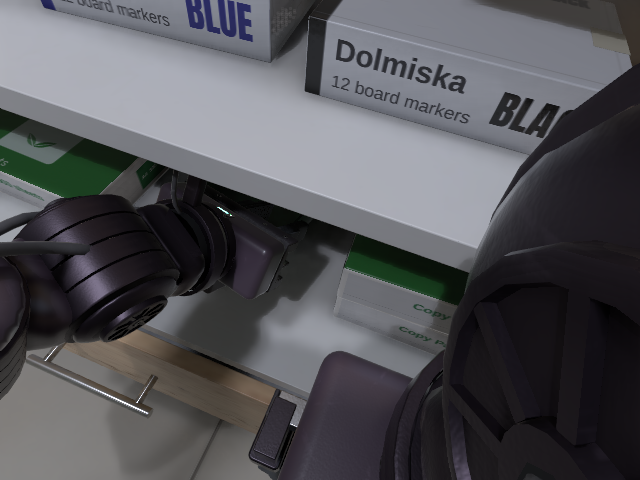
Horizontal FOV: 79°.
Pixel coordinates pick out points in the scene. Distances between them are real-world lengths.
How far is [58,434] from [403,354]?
542 mm

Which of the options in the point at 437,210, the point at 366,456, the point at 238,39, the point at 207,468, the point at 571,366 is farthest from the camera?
the point at 207,468

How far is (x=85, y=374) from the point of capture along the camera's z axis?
0.64 m

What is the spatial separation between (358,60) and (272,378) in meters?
0.29

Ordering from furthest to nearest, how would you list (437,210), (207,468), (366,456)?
(207,468) → (437,210) → (366,456)

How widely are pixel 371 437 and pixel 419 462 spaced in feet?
0.09

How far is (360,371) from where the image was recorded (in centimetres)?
11.9

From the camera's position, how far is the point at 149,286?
203 millimetres

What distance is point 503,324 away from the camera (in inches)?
1.36

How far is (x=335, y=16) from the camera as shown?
18.4 centimetres

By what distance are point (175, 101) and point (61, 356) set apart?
633 mm

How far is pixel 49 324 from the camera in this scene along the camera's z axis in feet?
0.59

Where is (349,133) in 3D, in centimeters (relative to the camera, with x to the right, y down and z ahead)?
(1.5, -5.4, 19.7)

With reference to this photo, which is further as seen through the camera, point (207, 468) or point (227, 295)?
point (207, 468)

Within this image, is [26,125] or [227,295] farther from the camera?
[26,125]

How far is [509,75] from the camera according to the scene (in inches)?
6.81

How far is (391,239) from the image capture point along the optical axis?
176 millimetres

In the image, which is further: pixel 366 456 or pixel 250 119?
pixel 250 119

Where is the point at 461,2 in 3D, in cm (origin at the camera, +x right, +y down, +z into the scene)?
(7.5, -12.6, 20.6)

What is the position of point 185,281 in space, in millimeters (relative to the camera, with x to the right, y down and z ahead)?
(-85, 26, 247)

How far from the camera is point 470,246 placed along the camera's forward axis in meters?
0.16

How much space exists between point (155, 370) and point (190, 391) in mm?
50

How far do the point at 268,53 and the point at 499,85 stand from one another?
126 mm
